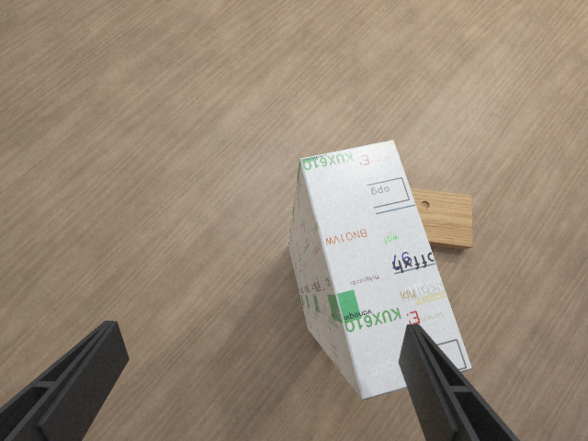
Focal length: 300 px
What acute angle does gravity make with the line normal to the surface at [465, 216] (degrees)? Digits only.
0

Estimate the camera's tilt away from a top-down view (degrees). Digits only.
14

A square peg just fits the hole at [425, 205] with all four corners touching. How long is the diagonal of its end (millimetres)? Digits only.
11

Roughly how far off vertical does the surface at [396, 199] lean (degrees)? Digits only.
90

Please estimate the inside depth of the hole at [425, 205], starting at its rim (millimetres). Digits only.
5

